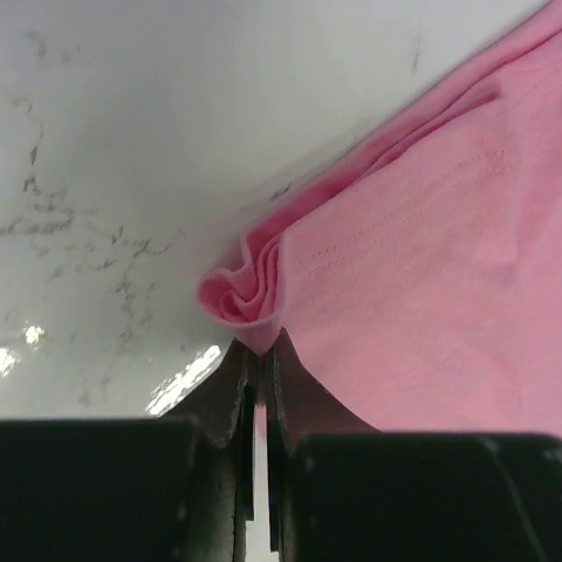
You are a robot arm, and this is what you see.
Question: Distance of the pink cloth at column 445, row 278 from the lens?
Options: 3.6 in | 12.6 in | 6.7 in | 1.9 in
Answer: 6.7 in

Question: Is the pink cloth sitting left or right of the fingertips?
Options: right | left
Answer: right

